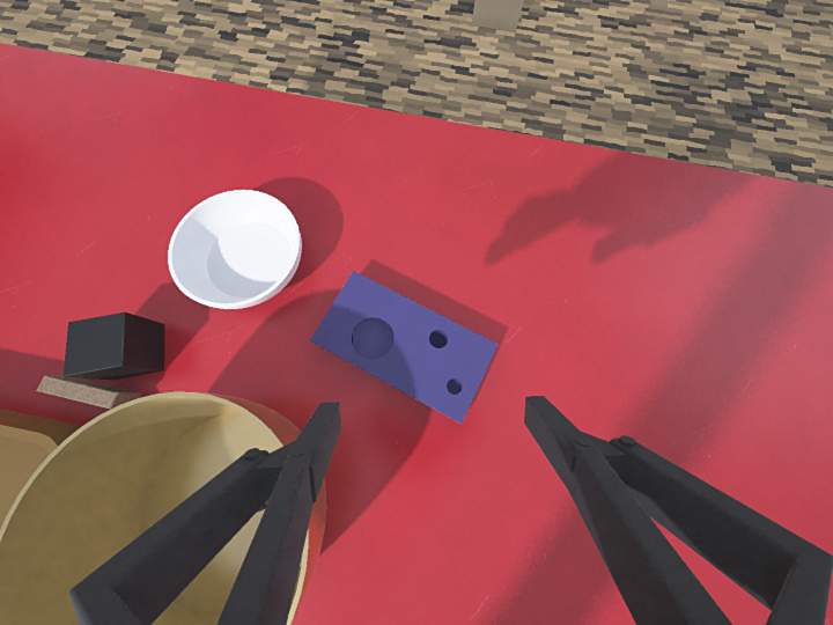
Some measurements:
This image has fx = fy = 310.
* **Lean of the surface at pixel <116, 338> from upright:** 89°
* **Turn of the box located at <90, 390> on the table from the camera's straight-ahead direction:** 80°
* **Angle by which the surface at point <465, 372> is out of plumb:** 90°
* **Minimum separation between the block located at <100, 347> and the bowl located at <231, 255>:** 0.04 meters
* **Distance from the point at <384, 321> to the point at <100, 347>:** 0.20 meters
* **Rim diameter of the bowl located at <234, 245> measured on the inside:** 0.10 meters
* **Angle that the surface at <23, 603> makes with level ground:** 88°
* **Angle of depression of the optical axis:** 74°
